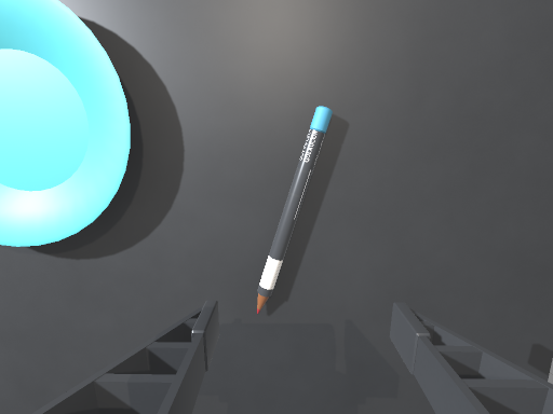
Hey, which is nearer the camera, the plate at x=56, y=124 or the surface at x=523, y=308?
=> the plate at x=56, y=124
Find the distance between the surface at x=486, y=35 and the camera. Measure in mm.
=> ~160 mm
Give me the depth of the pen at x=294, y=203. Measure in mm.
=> ~169 mm
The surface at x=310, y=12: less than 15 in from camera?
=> yes
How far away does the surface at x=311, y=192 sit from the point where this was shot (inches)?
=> ~7.0 in
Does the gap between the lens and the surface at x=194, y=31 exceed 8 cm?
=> yes
